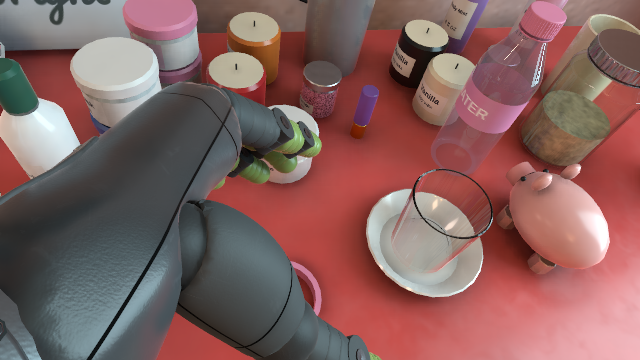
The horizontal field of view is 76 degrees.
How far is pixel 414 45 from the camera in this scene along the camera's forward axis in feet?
1.710

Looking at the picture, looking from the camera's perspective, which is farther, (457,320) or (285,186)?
(285,186)

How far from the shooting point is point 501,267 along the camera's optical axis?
430mm

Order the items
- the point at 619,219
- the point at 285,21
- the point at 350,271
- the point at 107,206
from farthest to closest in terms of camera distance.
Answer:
1. the point at 285,21
2. the point at 619,219
3. the point at 350,271
4. the point at 107,206

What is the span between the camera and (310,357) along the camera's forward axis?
0.123 meters

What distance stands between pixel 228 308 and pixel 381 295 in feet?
1.034

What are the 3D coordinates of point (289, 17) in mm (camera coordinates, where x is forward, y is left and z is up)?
(652, 48, 257)

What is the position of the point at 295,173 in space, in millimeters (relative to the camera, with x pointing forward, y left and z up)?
(439, 26, 7)

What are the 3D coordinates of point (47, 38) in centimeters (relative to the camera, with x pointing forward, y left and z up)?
(50.4, 33.2, 17.2)

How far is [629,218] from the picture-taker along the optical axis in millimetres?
495

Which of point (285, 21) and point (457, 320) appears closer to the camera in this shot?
point (457, 320)

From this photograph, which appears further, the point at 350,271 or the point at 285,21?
the point at 285,21

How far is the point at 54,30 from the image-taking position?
0.500 metres

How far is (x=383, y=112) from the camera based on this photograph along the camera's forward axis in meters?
0.540

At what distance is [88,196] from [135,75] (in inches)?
12.51

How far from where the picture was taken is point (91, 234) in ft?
0.243

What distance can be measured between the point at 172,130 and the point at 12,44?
0.535 meters

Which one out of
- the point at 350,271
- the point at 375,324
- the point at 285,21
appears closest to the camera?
the point at 375,324

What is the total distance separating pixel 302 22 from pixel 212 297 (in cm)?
63.4

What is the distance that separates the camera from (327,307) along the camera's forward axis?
1.245ft

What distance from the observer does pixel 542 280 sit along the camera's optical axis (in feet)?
1.405

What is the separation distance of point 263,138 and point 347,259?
0.874 feet
